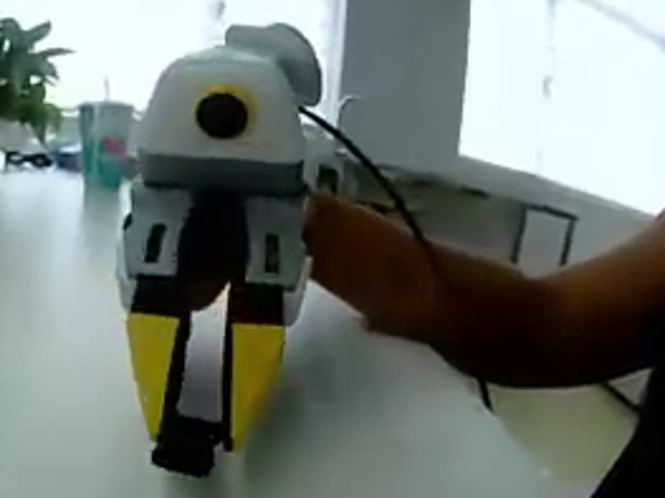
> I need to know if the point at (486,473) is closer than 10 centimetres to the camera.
no
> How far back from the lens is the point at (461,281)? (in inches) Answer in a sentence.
The range from the camera to the point at (461,281) is 15.0 inches.
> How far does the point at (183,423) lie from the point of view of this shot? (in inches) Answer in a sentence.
Relative to the camera, the point at (183,423) sits at a depth of 6.9 inches.
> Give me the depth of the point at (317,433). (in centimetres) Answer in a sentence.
In this image, the depth of the point at (317,433) is roughly 24.7 centimetres.
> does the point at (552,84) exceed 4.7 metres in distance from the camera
no
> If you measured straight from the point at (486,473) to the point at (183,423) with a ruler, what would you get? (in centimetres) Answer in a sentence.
The real-world distance between the point at (486,473) and the point at (183,423) is approximately 15.3 centimetres.
